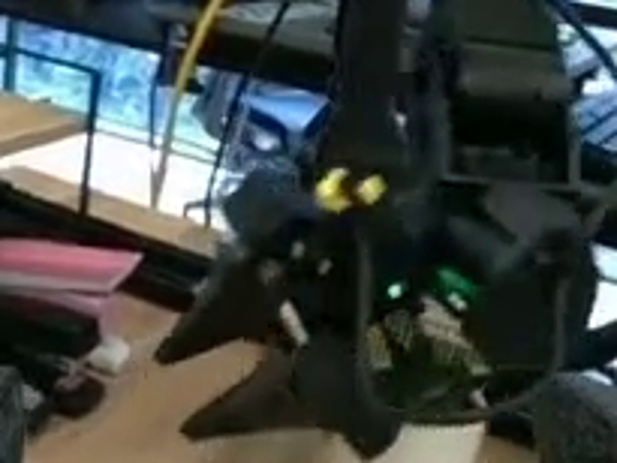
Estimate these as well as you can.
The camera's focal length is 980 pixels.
I need to know which of the point at (x=136, y=214) and the point at (x=311, y=461) is farther from the camera. Answer: the point at (x=136, y=214)
depth from camera for the point at (x=368, y=386)
Answer in cm. Answer: about 46.4 cm
Which object, the point at (x=344, y=115) or the point at (x=392, y=374), has more distance to the camera? Answer: the point at (x=344, y=115)
